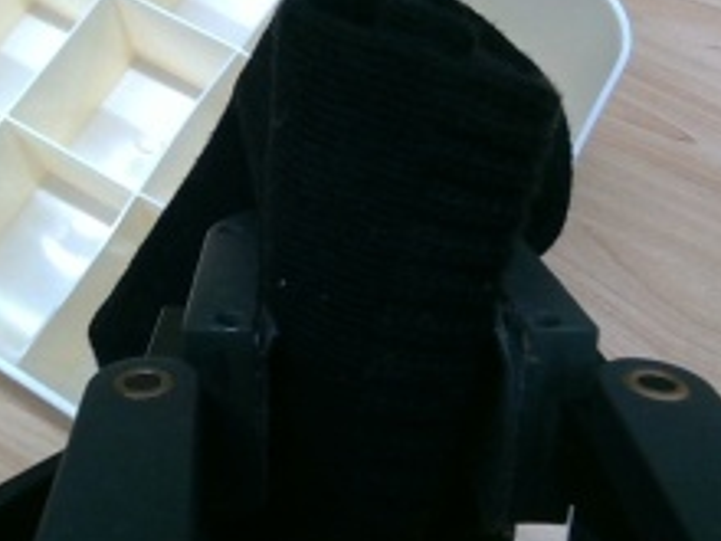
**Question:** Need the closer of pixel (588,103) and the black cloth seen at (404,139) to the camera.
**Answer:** the black cloth seen at (404,139)

